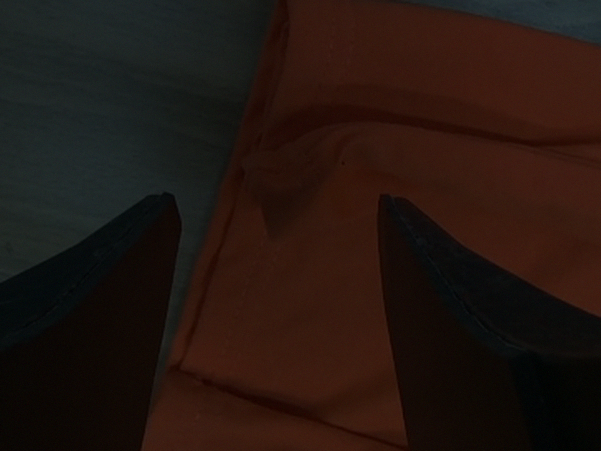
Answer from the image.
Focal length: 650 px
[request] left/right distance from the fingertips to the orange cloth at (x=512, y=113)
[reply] Just about 7.2 centimetres right.
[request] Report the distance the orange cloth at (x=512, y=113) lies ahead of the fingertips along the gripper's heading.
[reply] 5.2 centimetres along the approach axis.
